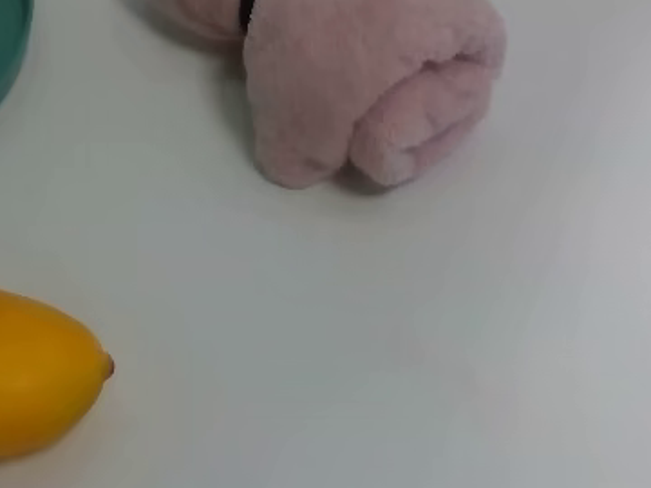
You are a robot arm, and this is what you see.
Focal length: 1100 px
Work out how far the counter seen at (x=452, y=422) is from the camera's viewpoint. In centimeters, please. No need to be exact. Use a full sentence.
Answer:
The distance from the camera to the counter seen at (x=452, y=422) is 42 centimeters.
I need to know: is the point at (x=339, y=154) over 75 centimeters from the camera?
Answer:
no
How distant is the counter seen at (x=452, y=422) from the point at (x=37, y=197) in centimeters? No need to be exact. Use a full sentence.
Answer:
distance from the point at (x=37, y=197) to the counter seen at (x=452, y=422) is roughly 20 centimeters
distance from camera to the point at (x=510, y=438) in centimeters? No need to be exact. Use a full sentence.
Answer:
The camera sees the point at (x=510, y=438) at a depth of 42 centimeters.
The point at (x=411, y=407) vs the point at (x=644, y=145), which is nearer the lens? Use a full sentence.
Answer:
In the depth comparison of the point at (x=411, y=407) and the point at (x=644, y=145), the closer one is the point at (x=411, y=407).
Which object, the point at (x=37, y=197) or the point at (x=55, y=443), has more distance to the camera? Use a full sentence.
Answer:
Of the point at (x=37, y=197) and the point at (x=55, y=443), the camera is farther from the point at (x=37, y=197).
is the point at (x=225, y=13) closer than 36 centimeters to the camera
Answer:
no
how far the point at (x=225, y=13) from the point at (x=510, y=438)
In centimeters, please. No need to be exact. Use a full sentence.
Answer:
The point at (x=510, y=438) lies at a distance from the point at (x=225, y=13) of about 22 centimeters.
